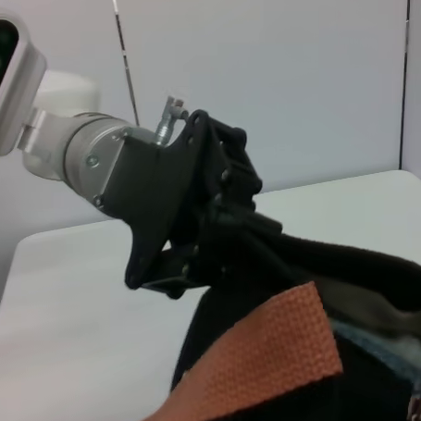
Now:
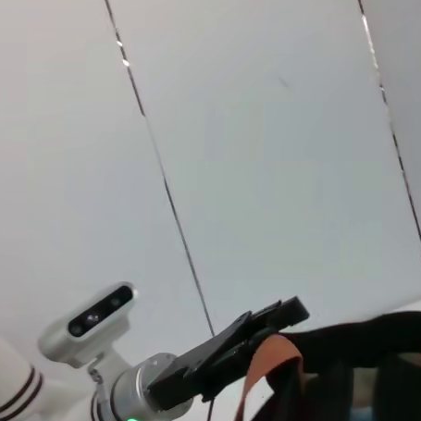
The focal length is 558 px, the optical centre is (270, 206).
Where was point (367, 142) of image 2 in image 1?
out of view
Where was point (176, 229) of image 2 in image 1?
[120, 39]
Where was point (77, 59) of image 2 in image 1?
out of view
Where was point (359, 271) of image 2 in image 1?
[328, 130]
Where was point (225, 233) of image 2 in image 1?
[180, 56]
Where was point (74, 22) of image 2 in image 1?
out of view
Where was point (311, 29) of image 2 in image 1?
out of view
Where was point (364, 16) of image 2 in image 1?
out of view
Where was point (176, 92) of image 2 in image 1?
out of view
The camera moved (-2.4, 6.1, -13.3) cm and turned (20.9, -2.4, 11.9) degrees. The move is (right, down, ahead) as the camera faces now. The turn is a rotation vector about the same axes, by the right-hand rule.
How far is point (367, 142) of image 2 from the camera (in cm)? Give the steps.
In image 1: out of view, so can't triangulate
Depth ≈ 95.0 cm
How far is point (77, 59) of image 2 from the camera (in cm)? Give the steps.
In image 1: out of view, so can't triangulate
Depth ≈ 82.8 cm
